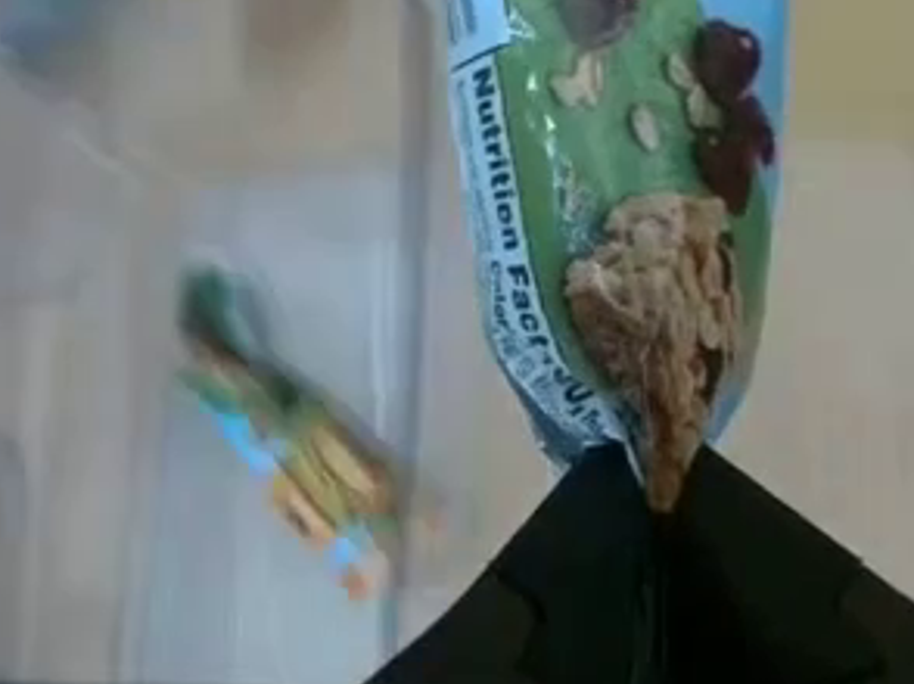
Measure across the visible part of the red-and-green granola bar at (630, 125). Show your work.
Physical size ≈ 3.2 cm
Opposite edges: (458, 125), (781, 125)
Apparent size = 781 − 458 = 323 px
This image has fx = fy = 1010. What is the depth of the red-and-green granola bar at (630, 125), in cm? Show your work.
Depth = focal length × physical size / apparent size = 1010 × 3.2 / 323 = 10.0 cm
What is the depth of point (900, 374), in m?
0.283
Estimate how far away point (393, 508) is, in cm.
30.7
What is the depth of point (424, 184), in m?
0.344
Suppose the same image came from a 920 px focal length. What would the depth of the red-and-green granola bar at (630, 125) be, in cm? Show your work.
Depth = focal length × physical size / apparent size = 920 × 3.2 / 323 = 9.1 cm
